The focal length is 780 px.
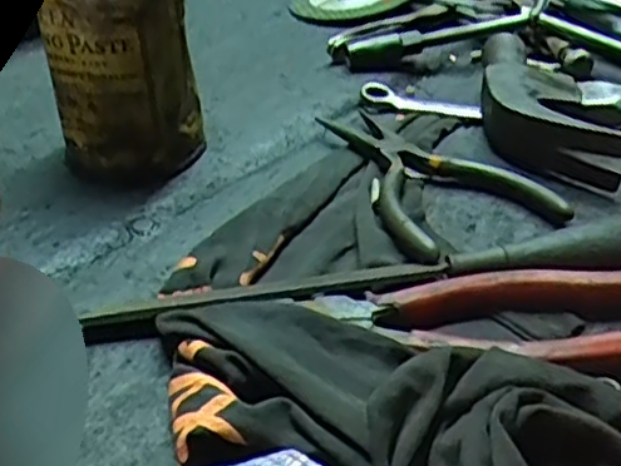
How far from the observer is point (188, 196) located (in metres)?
0.410

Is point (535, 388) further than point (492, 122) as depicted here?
No

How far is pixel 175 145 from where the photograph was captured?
415mm

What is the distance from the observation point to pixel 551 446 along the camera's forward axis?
0.256 meters

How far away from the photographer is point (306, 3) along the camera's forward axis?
2.029ft

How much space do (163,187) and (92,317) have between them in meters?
0.110

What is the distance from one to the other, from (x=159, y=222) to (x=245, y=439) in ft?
0.503

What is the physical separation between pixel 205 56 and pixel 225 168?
0.479 feet

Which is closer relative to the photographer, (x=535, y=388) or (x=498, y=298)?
(x=535, y=388)

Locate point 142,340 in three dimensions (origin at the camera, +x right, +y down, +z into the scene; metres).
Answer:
(-0.069, 0.044, 0.324)

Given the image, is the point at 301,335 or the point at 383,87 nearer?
the point at 301,335

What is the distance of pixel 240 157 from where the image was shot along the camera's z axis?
437mm

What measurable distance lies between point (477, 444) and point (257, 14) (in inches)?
17.37

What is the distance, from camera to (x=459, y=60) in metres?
0.548

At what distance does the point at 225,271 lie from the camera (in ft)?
1.133

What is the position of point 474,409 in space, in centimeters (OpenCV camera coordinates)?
(5.5, 5.9, 26.2)

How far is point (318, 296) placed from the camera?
1.074 feet

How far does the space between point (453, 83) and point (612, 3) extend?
119 mm

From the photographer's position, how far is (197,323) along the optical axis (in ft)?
0.988

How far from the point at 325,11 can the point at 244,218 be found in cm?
28.4

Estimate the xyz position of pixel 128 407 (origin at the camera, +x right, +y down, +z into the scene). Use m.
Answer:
(-0.069, 0.066, 0.300)

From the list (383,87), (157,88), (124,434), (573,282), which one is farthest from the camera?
(383,87)

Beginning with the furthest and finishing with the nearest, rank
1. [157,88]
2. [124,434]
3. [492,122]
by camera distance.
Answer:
[492,122]
[157,88]
[124,434]
